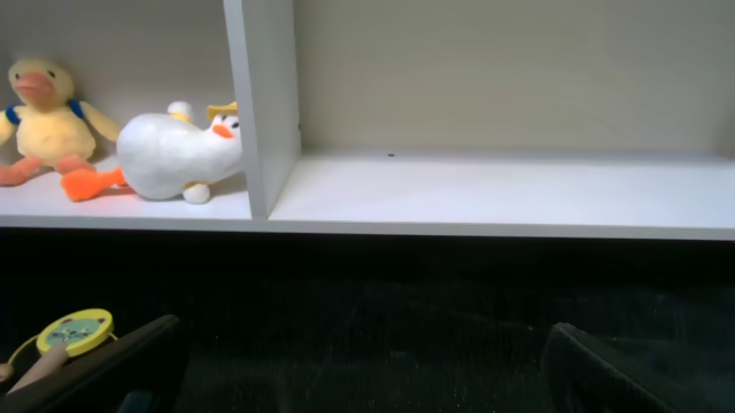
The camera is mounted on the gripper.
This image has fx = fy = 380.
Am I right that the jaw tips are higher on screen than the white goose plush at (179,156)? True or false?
False.

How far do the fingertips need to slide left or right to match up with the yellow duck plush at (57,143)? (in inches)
Left 12.5 in.

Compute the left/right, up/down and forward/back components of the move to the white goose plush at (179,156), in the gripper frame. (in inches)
Left 6.4 in / down 1.5 in / forward 8.9 in.

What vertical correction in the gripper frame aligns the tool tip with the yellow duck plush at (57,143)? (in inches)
Down 1.8 in.

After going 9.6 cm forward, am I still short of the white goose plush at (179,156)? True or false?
True.

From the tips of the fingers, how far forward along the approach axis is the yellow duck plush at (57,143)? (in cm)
About 28.6 cm.

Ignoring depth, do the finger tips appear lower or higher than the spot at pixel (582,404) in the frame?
Higher.

